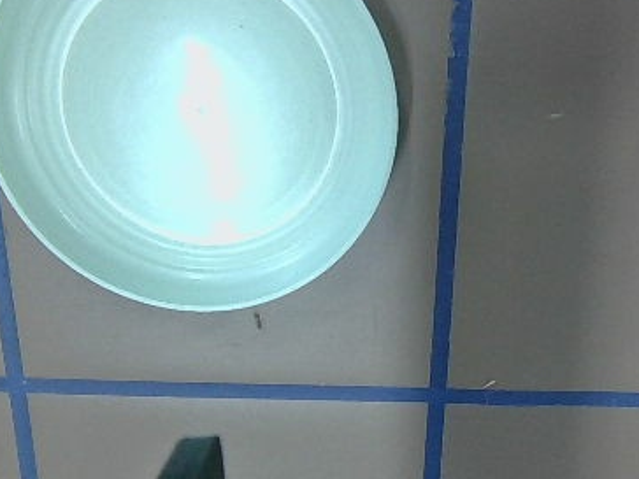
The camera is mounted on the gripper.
How far past the fingertips, in the pointing direction, is the plate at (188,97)? roughly 25.8 centimeters
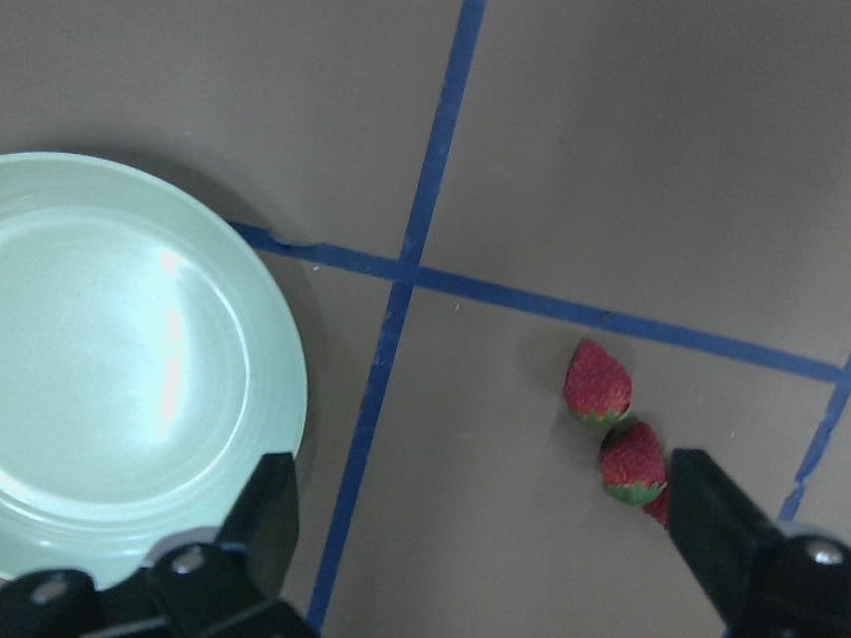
How far past the fingertips, in the pointing direction, is the plate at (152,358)? roughly 12.2 centimeters
